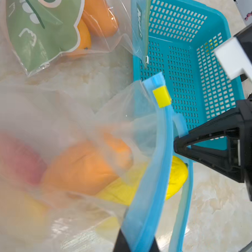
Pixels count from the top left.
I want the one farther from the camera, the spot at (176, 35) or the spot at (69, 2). The spot at (176, 35)
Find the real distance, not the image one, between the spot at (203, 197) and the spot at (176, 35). Approximately 15.4 in
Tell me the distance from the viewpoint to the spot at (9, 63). Approximately 14.2 in
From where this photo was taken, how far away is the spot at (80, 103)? Approximately 15.0 in
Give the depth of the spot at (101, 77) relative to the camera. Approximately 16.2 in
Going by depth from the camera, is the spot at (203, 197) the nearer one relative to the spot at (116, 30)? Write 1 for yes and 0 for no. 0
